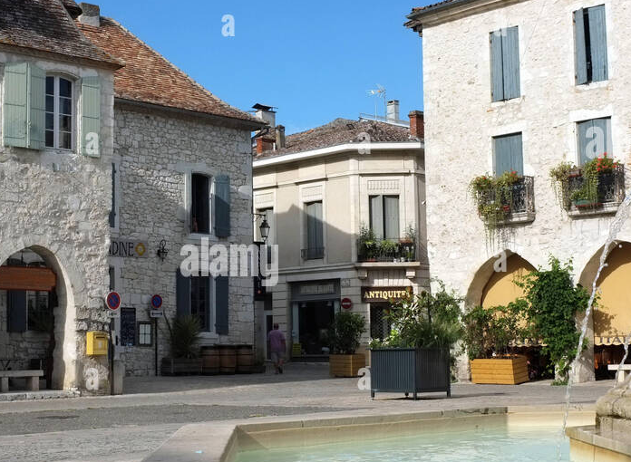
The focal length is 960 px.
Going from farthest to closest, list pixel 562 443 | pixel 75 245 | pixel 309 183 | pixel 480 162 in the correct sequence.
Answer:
1. pixel 309 183
2. pixel 480 162
3. pixel 75 245
4. pixel 562 443

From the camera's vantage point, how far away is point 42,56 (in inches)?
768

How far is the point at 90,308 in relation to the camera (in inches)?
788

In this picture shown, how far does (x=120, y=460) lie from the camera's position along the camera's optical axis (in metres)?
8.21

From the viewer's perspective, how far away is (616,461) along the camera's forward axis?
6.10 metres

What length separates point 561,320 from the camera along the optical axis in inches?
850

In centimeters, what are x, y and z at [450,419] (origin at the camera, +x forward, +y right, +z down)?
(858, 120, 169)

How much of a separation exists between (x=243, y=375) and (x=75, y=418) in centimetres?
1289

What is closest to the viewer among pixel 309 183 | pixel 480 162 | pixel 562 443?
pixel 562 443

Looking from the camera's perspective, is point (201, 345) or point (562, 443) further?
point (201, 345)

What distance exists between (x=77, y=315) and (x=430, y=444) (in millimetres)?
13639

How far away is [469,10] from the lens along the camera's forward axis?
2412 centimetres

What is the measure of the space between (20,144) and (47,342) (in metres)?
6.96

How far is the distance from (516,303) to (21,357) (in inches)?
476

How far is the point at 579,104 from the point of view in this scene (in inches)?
877

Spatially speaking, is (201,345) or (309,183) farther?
(309,183)

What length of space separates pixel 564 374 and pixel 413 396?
683 cm

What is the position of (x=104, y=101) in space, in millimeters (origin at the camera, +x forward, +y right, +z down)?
(20732, -4568, -2798)

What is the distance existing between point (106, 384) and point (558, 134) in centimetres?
1161

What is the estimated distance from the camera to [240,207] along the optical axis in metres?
28.8

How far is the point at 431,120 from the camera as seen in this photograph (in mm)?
24943

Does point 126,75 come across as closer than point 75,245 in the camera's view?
No

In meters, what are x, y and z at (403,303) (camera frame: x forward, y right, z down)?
(19.56, 1.77, 1.48)
